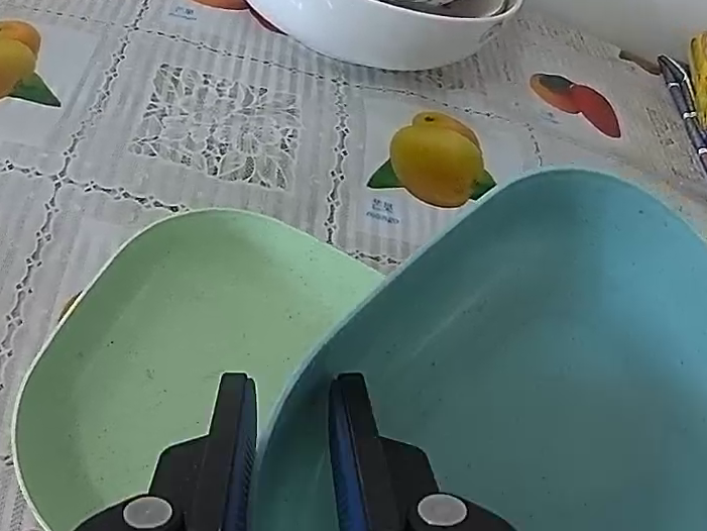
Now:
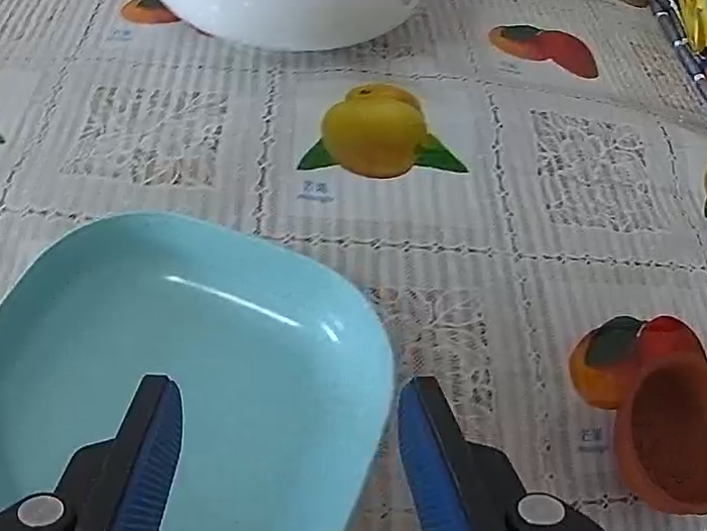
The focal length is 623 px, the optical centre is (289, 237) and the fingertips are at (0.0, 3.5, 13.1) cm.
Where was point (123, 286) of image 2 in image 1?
[211, 282]
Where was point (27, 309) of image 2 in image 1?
[113, 297]
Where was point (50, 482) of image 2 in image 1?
[143, 481]
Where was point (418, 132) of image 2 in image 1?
[475, 167]
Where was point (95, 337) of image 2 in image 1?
[175, 333]
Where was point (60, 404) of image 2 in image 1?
[135, 399]
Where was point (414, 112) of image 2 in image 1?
[472, 146]
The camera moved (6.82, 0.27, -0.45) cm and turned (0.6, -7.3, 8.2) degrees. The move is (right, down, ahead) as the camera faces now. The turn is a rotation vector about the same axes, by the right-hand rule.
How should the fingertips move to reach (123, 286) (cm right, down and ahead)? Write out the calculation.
In image 1: (211, 282)
Lens distortion: small
With the camera's turn undone = (211, 282) rotated by (-0.6, 7.3, -8.2) degrees = (298, 293)
Shift in x = 298 - 123 = 175 px
Pixels from centre = 298 - 289 = 9 px
Depth = (focal length · move right - pixels from centre · move ahead) / shift = (623 · 6.82 - 9 · (-0.45)) / 175 = (4248.86 - (-4.05)) / 175 = 4252.91 / 175 = 24.3 cm
Right of the camera ≈ -6.7 cm
Down from the camera ≈ 2.0 cm
Offset = (right, down, depth) - fingertips = (-6.7, 2.0, 24.3) - (0.0, 3.5, 13.1) = (-6.7, -1.5, 11.2) cm
If I closed now, would that point be between the fingertips? no
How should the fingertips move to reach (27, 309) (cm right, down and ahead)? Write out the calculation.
In image 1: (113, 297)
Lens distortion: too large to triangulate
Estimated depth ≈ 21.9 cm
Right of the camera ≈ -9.9 cm
Down from the camera ≈ 2.7 cm
Offset = (right, down, depth) - fingertips = (-9.9, 2.7, 21.9) - (0.0, 3.5, 13.1) = (-9.9, -0.8, 8.8) cm
If I closed now, would that point be between the fingertips? no
